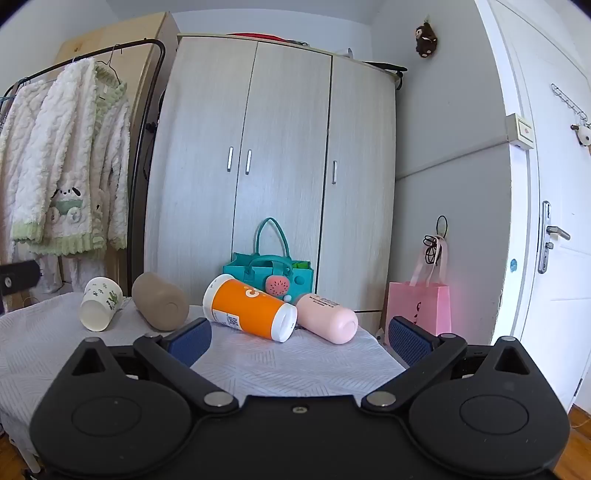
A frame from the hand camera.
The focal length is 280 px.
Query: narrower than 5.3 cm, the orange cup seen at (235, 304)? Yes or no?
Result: no
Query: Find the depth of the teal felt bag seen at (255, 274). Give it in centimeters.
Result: Its depth is about 86.0 cm.
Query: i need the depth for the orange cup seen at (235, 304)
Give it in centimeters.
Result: Depth: 40.7 cm.
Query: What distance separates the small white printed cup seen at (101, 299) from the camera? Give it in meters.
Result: Close to 0.326 m.
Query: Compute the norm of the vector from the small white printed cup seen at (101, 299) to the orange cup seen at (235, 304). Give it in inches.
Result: ~8.3 in
